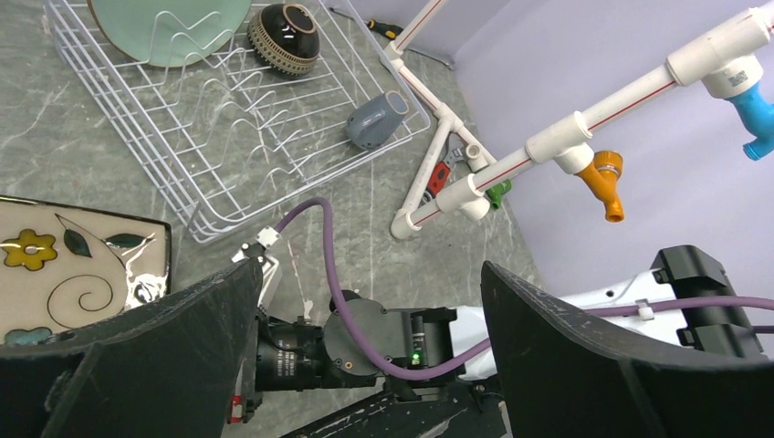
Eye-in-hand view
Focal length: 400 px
Estimate the grey mug's real width, not how big it looks in the image. Give it in millimetres. Roughly is fine.
=> Approximately 61 millimeters.
Depth of the cream floral square plate from the viewer in millimetres? Roughly is fine.
=> Approximately 338 millimeters.
How far is the grey mug from me, looking through this camera in millimetres? Roughly is fine.
=> Approximately 587 millimeters.
Can u tell how long the grey mug is
Give it in millimetres. Roughly is fine.
=> Approximately 101 millimeters.
How much is the distance from the grey mug seen at 374,120 to the cream floral square plate seen at 84,266 in millimetres? Roughly is fine.
=> Approximately 397 millimeters.
